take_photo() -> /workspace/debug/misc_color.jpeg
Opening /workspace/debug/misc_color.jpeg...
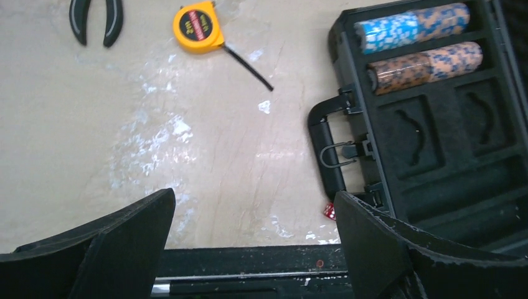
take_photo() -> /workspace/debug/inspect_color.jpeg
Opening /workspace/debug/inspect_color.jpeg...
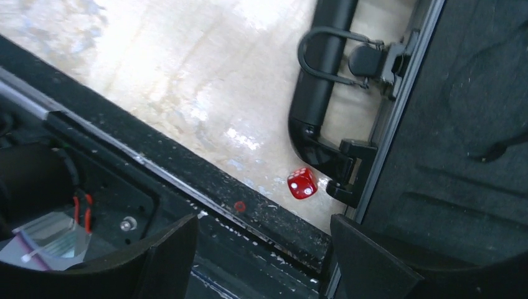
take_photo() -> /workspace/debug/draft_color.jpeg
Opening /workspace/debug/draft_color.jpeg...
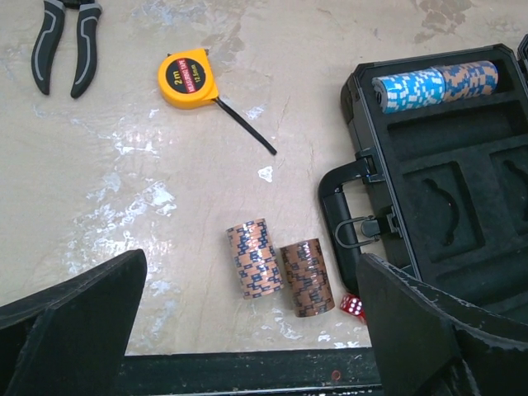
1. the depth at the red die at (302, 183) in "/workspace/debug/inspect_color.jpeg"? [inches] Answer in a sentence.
It's roughly 8 in from the lens.
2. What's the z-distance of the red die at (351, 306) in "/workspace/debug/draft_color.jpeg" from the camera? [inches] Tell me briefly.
Somewhere near 14 in.
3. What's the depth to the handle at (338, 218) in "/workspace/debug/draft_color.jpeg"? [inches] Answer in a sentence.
The depth is 14 in.
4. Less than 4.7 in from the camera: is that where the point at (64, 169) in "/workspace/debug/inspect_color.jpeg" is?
no
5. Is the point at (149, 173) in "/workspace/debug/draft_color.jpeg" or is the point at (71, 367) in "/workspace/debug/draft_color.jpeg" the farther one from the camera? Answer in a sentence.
The point at (149, 173) in "/workspace/debug/draft_color.jpeg" is deeper.
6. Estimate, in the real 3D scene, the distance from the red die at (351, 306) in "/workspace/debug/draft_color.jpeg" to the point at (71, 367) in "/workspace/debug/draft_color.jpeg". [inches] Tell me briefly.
Roughly 12 in in a straight line.
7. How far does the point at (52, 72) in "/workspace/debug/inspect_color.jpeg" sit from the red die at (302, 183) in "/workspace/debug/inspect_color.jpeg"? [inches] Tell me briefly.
About 9 in apart.
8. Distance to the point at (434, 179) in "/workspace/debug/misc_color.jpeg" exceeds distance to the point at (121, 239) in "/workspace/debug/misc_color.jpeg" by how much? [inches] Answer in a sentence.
The point at (434, 179) in "/workspace/debug/misc_color.jpeg" sits 9 in further back.
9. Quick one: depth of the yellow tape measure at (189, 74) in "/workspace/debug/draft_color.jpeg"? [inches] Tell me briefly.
Depth: 14 in.
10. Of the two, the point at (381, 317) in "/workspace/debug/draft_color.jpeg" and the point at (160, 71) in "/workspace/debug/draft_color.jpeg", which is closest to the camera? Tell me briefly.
The point at (381, 317) in "/workspace/debug/draft_color.jpeg", it seems.
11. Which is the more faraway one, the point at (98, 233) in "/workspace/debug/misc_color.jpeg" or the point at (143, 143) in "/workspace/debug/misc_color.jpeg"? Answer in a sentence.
That would be the point at (143, 143) in "/workspace/debug/misc_color.jpeg".
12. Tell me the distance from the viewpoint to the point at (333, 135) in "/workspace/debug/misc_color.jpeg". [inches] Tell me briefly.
14 in from the camera.
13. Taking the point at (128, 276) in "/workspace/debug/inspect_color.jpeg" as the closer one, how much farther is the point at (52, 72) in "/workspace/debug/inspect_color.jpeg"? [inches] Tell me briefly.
Roughly 7 in.
